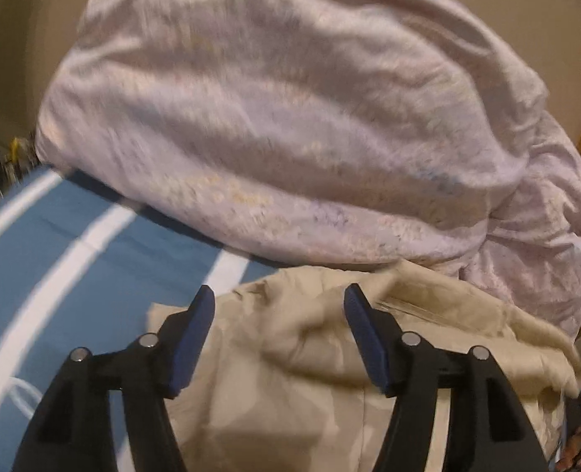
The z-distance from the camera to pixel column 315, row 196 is 23.7 centimeters.
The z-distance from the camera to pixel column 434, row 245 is 24.2 centimeters.
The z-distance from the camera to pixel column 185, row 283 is 20.8 centimeters.
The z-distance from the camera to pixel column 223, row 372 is 14.6 centimeters.
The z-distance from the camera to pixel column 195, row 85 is 19.3 centimeters.
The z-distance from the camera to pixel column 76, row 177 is 22.8 centimeters.
